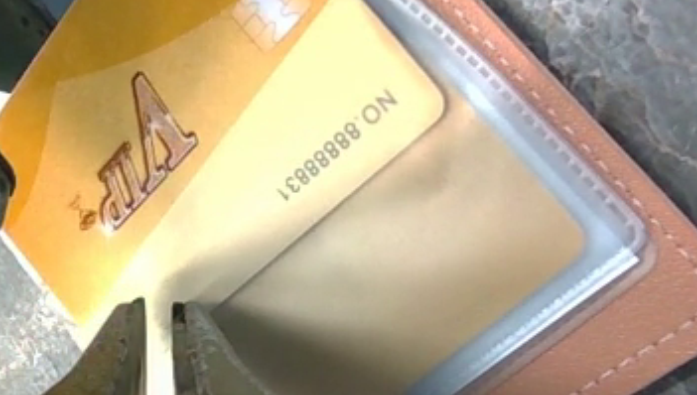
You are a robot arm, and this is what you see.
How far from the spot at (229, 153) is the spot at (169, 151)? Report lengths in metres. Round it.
0.01 metres.

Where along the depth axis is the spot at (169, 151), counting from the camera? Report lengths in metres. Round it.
0.14 metres.

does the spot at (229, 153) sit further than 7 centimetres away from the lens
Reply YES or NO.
YES.

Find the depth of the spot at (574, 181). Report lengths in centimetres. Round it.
12 centimetres.

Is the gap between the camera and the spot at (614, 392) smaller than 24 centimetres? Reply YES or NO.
YES.

